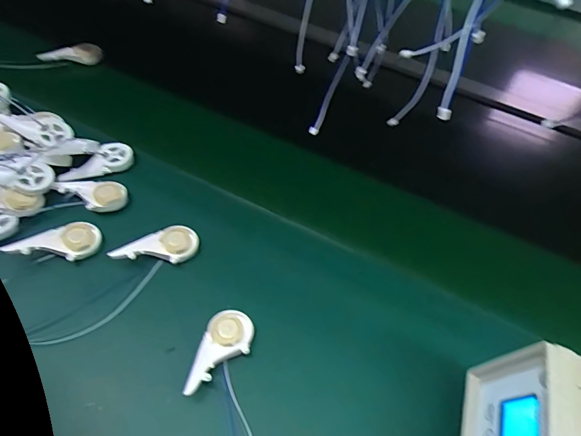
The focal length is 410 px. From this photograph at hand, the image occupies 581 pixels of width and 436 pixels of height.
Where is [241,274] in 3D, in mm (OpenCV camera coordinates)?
(-61, 70, 503)

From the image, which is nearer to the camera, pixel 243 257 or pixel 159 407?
pixel 159 407

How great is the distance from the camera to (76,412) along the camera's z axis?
0.382m

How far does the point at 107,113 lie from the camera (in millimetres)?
744

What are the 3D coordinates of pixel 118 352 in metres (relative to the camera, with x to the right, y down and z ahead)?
(-0.177, 0.139, 0.421)

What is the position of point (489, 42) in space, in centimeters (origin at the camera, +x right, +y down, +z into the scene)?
(52.0, -45.7, 106.4)

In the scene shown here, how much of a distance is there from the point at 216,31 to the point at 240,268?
2.743 ft

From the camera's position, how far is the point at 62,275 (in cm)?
45.5

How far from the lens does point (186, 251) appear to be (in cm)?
48.1

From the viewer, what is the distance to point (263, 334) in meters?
0.491

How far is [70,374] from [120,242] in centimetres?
14.5

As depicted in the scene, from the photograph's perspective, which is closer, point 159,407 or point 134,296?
point 159,407

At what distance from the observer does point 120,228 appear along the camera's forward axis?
1.640ft

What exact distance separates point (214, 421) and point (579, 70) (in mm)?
1308

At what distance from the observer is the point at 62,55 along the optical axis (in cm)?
69.2

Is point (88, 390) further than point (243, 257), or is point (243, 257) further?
point (243, 257)

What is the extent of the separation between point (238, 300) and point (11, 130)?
1.244 feet

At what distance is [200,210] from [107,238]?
11.5 centimetres

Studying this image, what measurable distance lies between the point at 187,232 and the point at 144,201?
0.083 metres

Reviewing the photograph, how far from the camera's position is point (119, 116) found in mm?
747

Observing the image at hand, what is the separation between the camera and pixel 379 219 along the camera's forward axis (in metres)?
0.665
